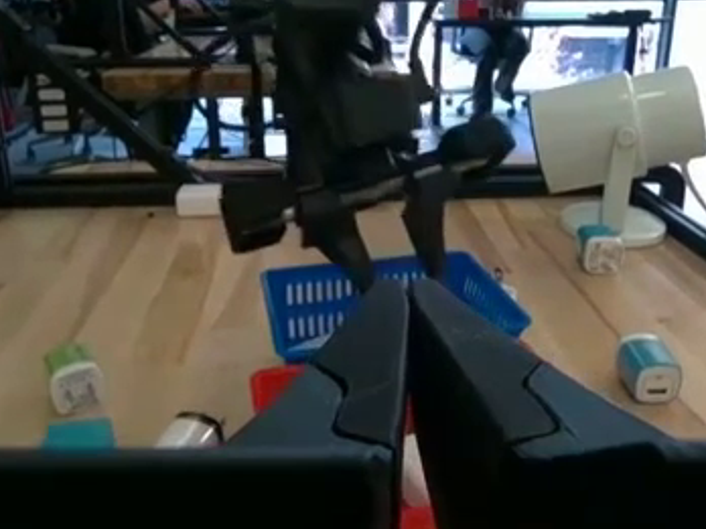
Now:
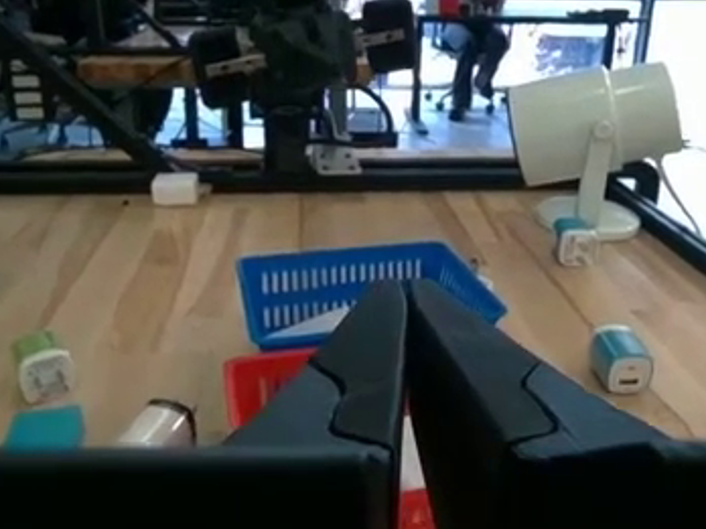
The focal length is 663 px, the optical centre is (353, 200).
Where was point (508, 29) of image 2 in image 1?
[528, 32]
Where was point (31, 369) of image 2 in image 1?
[62, 382]
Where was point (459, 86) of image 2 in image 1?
[480, 90]
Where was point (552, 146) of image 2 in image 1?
[575, 153]
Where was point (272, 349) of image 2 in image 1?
[296, 361]
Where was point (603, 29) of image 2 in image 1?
[625, 30]
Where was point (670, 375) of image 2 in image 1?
[699, 384]
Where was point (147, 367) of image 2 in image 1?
[174, 379]
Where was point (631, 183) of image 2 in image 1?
[656, 188]
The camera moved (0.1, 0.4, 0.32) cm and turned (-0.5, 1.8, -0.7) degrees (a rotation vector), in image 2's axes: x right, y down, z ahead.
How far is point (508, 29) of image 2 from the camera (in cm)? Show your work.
Same point in image 1: (528, 32)
Lens distortion: small
With the camera's turn undone = (528, 32) rotated by (0.5, -1.8, 0.7) degrees = (508, 29)
Shift in x = 508 - 508 = 0 px, too small to triangulate
Estimated depth ≈ 411.8 cm
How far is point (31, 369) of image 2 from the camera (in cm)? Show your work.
Same point in image 1: (62, 382)
Lens distortion: small
With the camera's turn undone = (62, 382) rotated by (0.5, -1.8, 0.7) degrees = (35, 375)
Shift in y = 375 - 369 = 6 px, too small to triangulate
Estimated depth ≈ 38.6 cm
